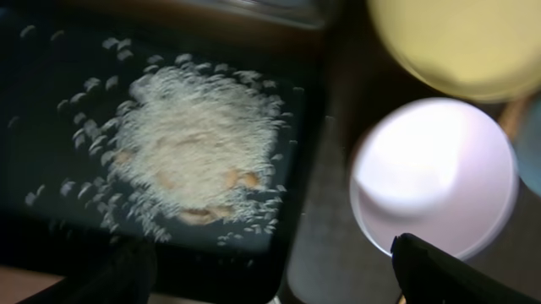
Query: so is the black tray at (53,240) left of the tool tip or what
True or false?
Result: true
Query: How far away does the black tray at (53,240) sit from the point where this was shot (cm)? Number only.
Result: 22.6
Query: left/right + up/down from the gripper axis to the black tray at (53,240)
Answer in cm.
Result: 18.2 to the left; 9.3 down
